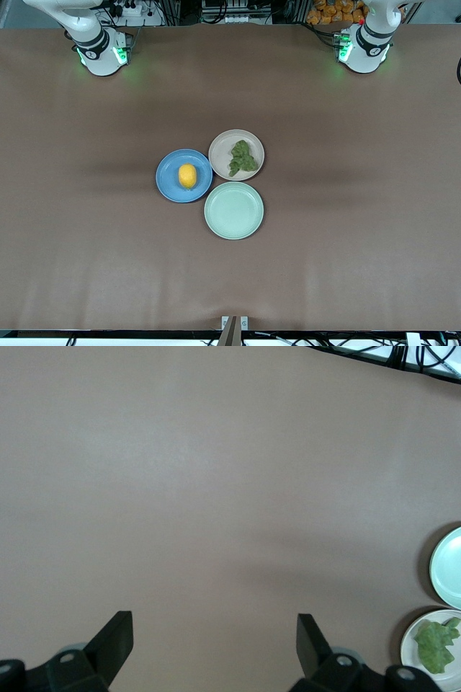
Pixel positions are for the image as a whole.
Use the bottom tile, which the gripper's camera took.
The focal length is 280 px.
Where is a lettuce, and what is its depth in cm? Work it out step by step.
Location: (437, 646)
Opposite edges: (436, 622), (436, 673)
Size in the image = 673 - 622 = 51 px
Actual size ~ 11.1 cm
Depth = focal length * actual size / size in the image = 280 * 11.1 / 51 = 60.9 cm
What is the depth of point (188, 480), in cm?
61.1
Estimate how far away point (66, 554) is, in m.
0.628
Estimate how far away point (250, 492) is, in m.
0.613
